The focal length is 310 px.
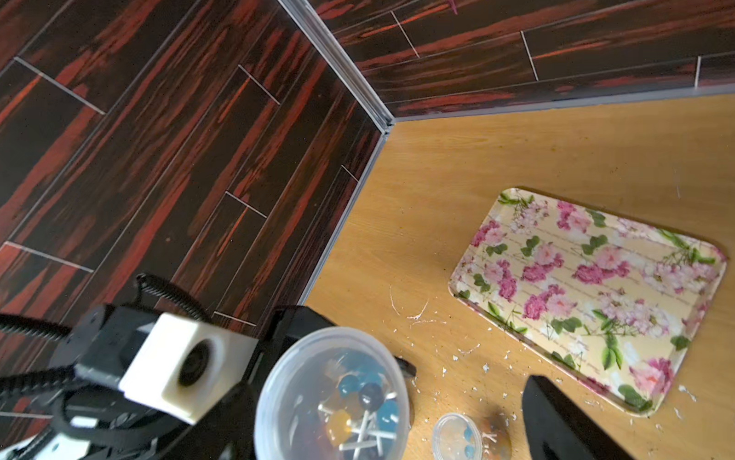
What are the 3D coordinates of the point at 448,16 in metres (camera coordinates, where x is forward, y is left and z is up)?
(0.555, -0.151, 0.370)

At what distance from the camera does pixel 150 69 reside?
56.9cm

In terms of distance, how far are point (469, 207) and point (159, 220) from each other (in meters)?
0.60

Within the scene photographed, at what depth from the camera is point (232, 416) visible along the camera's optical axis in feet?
0.29

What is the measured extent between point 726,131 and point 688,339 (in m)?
0.28

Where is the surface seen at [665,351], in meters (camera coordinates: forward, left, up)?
(0.340, -0.343, -0.130)

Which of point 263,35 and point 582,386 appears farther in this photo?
point 263,35

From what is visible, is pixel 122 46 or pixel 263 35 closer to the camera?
pixel 122 46

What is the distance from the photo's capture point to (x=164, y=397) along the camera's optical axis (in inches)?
5.10

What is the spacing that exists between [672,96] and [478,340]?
18.40 inches

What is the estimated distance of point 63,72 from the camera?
1.644 ft

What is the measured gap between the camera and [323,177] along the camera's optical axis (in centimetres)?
85.1

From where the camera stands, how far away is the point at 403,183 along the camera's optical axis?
744 millimetres

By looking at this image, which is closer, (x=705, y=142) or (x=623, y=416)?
(x=623, y=416)

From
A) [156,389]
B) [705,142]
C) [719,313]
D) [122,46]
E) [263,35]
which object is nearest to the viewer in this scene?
[156,389]

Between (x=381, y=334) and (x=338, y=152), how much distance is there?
0.49 m

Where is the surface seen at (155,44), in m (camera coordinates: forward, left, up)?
(0.568, 0.380, 0.312)

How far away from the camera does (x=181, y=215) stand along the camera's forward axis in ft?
2.10

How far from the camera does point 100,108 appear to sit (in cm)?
53.6

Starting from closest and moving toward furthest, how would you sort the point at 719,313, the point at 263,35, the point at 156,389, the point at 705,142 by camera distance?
the point at 156,389 → the point at 719,313 → the point at 705,142 → the point at 263,35

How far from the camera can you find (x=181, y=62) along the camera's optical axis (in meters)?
0.60

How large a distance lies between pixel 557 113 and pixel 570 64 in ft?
0.27

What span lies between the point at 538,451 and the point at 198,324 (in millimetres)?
136
